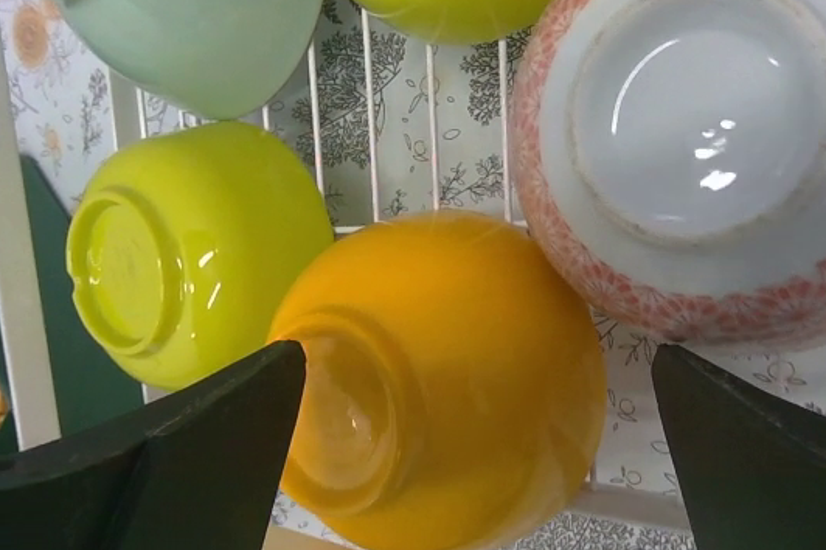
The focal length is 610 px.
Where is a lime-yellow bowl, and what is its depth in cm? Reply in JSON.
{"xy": [201, 222], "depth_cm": 19.9}
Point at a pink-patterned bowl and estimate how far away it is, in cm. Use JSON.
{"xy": [752, 121], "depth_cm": 10.5}
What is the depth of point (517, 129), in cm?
14.5
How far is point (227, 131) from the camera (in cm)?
22.6
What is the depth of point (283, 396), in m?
0.14
